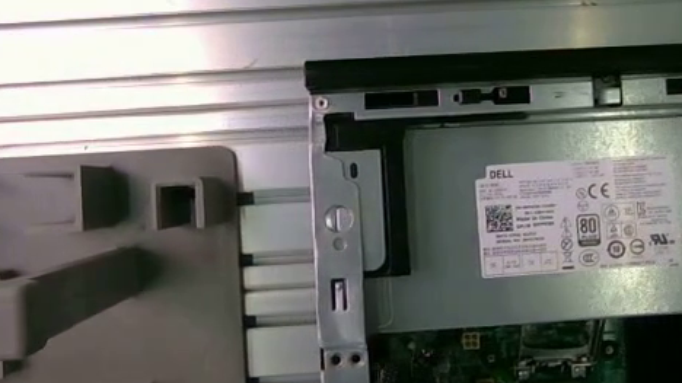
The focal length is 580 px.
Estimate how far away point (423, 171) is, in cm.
21.8
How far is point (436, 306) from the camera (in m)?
0.22
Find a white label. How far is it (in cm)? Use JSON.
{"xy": [553, 216], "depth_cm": 21.9}
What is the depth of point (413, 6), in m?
0.38
